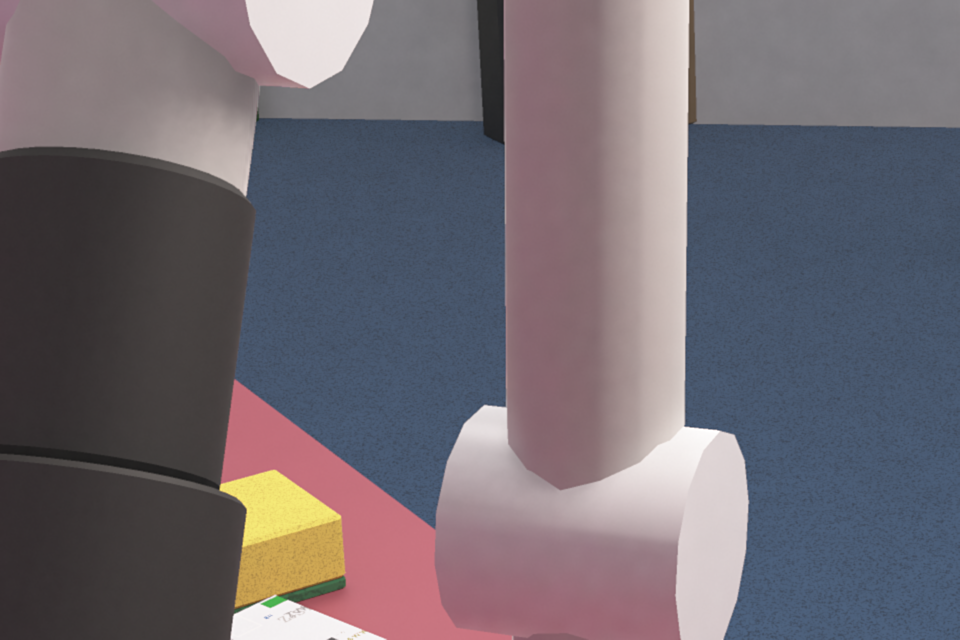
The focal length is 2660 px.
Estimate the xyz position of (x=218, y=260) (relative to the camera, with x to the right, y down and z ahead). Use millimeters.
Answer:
(-62, -14, 625)

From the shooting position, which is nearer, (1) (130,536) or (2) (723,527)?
(1) (130,536)

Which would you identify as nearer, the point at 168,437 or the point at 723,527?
the point at 168,437

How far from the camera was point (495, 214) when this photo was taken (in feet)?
12.704

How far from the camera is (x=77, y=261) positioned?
60.8cm

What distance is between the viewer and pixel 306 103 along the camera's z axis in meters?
4.403

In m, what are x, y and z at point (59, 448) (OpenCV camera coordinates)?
(-0.095, 0.029, 0.599)

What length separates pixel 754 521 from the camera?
2.826 m

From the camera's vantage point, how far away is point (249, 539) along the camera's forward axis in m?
1.297

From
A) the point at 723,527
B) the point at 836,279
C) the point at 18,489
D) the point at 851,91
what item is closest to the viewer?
the point at 18,489

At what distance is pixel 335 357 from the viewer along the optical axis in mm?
3352

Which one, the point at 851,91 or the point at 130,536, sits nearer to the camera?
the point at 130,536

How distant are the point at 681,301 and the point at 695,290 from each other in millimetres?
2612

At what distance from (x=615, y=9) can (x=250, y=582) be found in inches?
20.20

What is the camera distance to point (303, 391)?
3248mm

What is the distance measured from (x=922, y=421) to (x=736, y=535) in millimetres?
2145

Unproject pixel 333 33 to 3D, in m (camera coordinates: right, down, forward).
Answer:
(-0.036, -0.071, 0.660)

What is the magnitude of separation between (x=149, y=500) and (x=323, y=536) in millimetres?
723

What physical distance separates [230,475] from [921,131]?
2.836m

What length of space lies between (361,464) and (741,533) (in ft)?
6.814

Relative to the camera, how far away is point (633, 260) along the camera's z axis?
2.933 feet

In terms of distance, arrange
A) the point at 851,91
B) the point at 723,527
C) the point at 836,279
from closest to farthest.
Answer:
the point at 723,527, the point at 836,279, the point at 851,91

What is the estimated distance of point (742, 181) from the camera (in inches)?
156.00
